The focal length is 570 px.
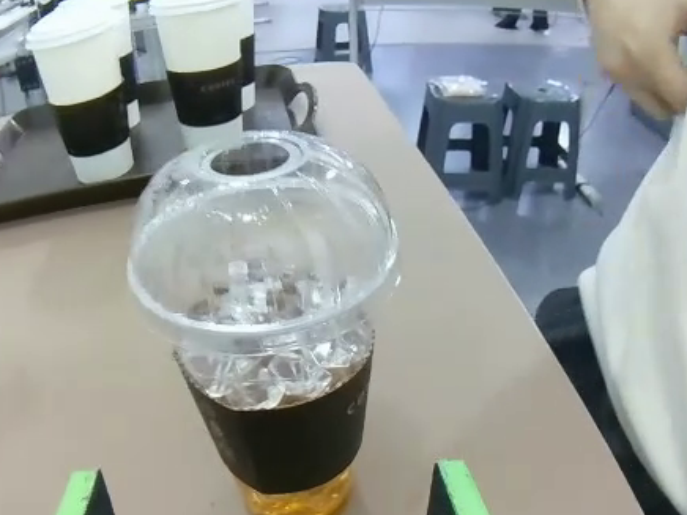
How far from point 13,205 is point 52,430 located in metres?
0.273

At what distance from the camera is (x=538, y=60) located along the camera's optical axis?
3869 millimetres

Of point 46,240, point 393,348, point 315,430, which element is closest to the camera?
point 315,430

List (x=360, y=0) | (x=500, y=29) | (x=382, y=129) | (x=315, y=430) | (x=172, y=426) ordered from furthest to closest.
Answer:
(x=500, y=29) > (x=360, y=0) > (x=382, y=129) > (x=172, y=426) > (x=315, y=430)

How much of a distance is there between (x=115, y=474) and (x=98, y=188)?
300 millimetres

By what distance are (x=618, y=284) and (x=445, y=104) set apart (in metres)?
1.798

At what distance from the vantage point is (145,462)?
0.932 feet

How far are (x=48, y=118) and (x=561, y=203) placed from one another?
6.685 ft

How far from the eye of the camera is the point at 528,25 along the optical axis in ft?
15.363

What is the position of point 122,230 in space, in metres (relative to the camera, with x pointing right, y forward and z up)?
(-0.194, 0.477, 0.026)

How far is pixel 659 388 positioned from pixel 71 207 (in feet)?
1.699

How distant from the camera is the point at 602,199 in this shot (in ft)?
7.238

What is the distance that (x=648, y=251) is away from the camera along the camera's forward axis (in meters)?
0.345

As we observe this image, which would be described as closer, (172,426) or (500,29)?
(172,426)

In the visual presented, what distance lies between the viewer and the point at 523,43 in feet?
13.888

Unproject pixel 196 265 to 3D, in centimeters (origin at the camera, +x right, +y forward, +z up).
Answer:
(-4.2, 15.9, -0.2)

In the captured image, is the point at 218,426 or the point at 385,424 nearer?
the point at 218,426

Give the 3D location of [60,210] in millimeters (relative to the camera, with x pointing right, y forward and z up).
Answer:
(-274, 507, 50)

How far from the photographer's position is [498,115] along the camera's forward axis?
212.4cm

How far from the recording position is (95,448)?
0.291 m

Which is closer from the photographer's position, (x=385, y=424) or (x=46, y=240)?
(x=385, y=424)

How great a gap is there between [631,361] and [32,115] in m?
0.744

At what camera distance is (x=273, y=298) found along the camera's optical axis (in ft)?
0.513
